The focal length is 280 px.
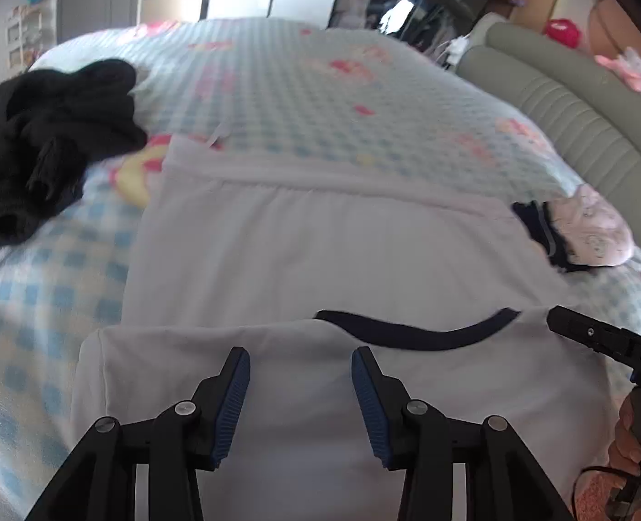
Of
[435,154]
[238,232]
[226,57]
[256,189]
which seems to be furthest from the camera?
[226,57]

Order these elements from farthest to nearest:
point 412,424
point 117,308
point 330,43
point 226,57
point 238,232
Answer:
point 330,43, point 226,57, point 238,232, point 117,308, point 412,424

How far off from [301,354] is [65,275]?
14.4cm

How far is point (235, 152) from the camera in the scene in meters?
0.24

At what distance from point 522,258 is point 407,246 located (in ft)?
0.57

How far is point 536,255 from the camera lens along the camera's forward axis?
0.872 ft

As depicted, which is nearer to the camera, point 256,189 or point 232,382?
point 232,382

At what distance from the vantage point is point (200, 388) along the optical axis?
0.265 ft

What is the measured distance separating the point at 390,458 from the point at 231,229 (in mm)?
157

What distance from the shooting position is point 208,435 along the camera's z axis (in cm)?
6.2

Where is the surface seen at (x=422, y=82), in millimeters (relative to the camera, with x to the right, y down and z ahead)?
(317, -541, 689)

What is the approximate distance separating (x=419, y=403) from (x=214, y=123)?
0.33m

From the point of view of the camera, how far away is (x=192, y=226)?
17.2cm

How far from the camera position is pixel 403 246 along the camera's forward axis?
204 millimetres

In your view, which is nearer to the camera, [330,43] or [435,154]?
[435,154]

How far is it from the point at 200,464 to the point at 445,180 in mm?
369

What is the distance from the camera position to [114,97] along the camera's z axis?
197mm

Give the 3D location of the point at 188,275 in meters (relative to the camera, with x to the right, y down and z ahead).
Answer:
(-0.075, 0.008, 0.147)

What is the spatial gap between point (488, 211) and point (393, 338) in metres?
0.26

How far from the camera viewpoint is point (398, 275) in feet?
0.61

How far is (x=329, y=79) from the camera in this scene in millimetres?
496

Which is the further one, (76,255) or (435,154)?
(435,154)

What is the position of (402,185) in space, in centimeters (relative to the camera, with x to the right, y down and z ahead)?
(8.4, -7.8, 27.5)
